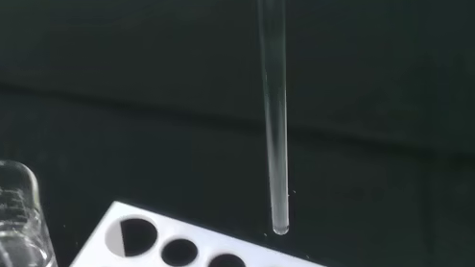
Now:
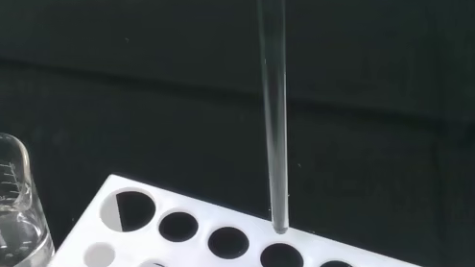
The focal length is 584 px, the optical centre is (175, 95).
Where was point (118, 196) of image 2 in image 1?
[122, 223]
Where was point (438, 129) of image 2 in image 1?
[427, 157]
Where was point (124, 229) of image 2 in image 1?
[127, 254]
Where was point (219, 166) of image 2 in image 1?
[217, 191]
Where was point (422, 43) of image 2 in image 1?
[413, 73]
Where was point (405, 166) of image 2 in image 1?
[395, 193]
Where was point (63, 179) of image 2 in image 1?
[67, 203]
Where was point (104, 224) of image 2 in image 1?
[108, 249]
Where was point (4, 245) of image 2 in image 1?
out of view
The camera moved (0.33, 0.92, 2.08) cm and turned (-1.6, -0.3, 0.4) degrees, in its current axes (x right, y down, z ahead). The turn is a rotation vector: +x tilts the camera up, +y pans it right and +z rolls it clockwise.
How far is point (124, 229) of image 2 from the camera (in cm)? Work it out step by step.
Match in image 1: (127, 254)
Lens distortion: small
With the camera's turn undone = (127, 254) rotated by (1.6, 0.3, -0.4) degrees = (131, 237)
Parallax in y = 237 - 229 = 8 px, too small to triangulate
Estimated depth ≈ 34.6 cm
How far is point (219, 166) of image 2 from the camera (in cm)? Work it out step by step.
Match in image 1: (217, 191)
Lens distortion: small
With the camera's turn undone = (217, 191) rotated by (1.6, 0.3, -0.4) degrees = (221, 174)
Parallax in y = 174 - 166 = 8 px, too small to triangulate
Estimated depth ≈ 47.1 cm
